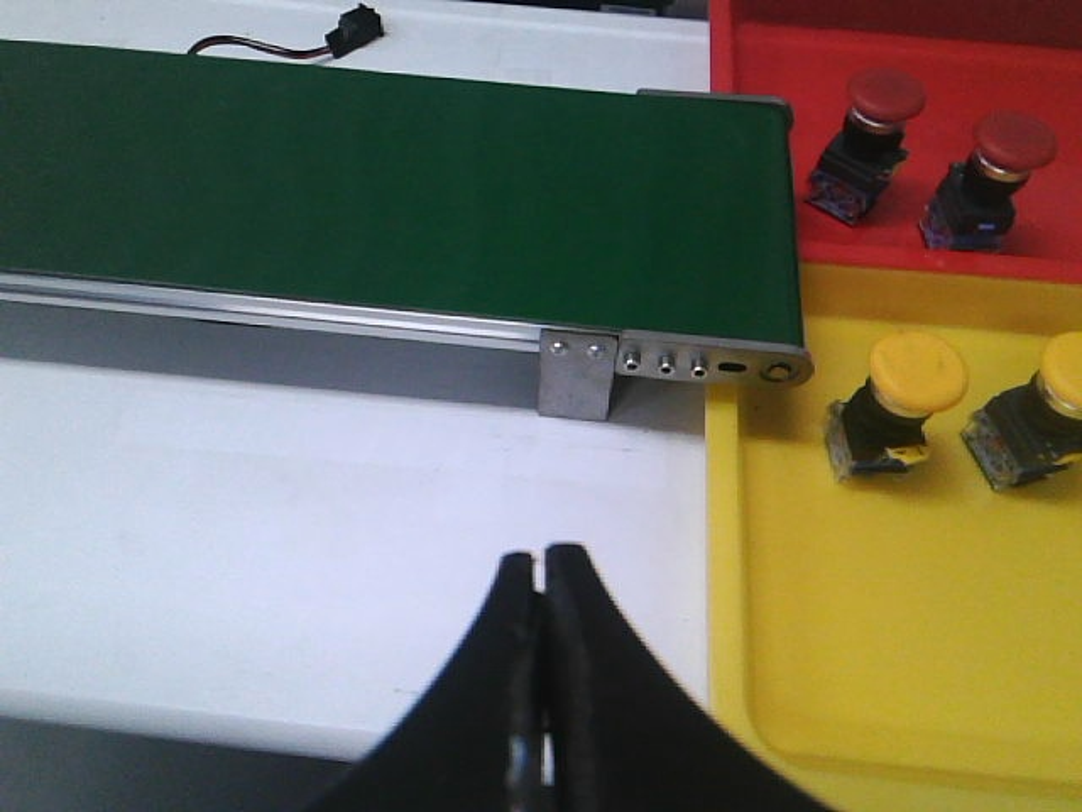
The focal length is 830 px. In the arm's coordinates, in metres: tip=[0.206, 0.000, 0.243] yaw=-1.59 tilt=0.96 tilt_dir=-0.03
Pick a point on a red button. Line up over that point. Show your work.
Red button: at (885, 93)
Spot straight below the gripper: below the image
Gap right in the image ≈ 0.172 m
Gap up in the image ≈ 0.314 m
Image right, in the arm's axes = (cos(yaw), sin(yaw)) = (cos(-1.59), sin(-1.59)) = (-0.019, -1.000)
Image up, in the arm's axes = (-sin(yaw), cos(yaw)) = (1.000, -0.019)
Move = gap right × image right + gap up × image up = 0.172 × (-0.019, -1.000) + 0.314 × (1.000, -0.019) = (0.311, -0.178) m
Goal = tip + move = (0.206, 0.000) + (0.311, -0.178) = (0.517, -0.178) m
Length of the move = √(0.311² + (-0.178)²) = 0.358 m
Lined up to begin with (within 0.02 m)? 0.358 ≥ 0.02, so no
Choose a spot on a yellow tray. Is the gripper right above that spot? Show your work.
Yellow tray: at (896, 616)
Spot straight below the gripper: below the image
Gap right in the image ≈ 0.148 m
Gap up in the image ≈ 0.078 m
Image right, in the arm's axes = (cos(yaw), sin(yaw)) = (cos(-1.59), sin(-1.59)) = (-0.019, -1.000)
Image up, in the arm's axes = (-sin(yaw), cos(yaw)) = (1.000, -0.019)
Move = gap right × image right + gap up × image up = 0.148 × (-0.019, -1.000) + 0.078 × (1.000, -0.019) = (0.075, -0.149) m
Goal = tip + move = (0.206, 0.000) + (0.075, -0.149) = (0.281, -0.149) m
Length of the move = √(0.075² + (-0.149)²) = 0.167 m
Lined up (within 0.02 m)? 0.167 ≥ 0.02, so no
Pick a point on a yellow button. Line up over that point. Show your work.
Yellow button: at (918, 373)
Spot straight below the gripper: below the image
Gap right in the image ≈ 0.148 m
Gap up in the image ≈ 0.150 m
Image right, in the arm's axes = (cos(yaw), sin(yaw)) = (cos(-1.59), sin(-1.59)) = (-0.019, -1.000)
Image up, in the arm's axes = (-sin(yaw), cos(yaw)) = (1.000, -0.019)
Move = gap right × image right + gap up × image up = 0.148 × (-0.019, -1.000) + 0.150 × (1.000, -0.019) = (0.147, -0.151) m
Goal = tip + move = (0.206, 0.000) + (0.147, -0.151) = (0.353, -0.151) m
Length of the move = √(0.147² + (-0.151)²) = 0.211 m
Lined up to begin with (within 0.02 m)? 0.211 ≥ 0.02, so no
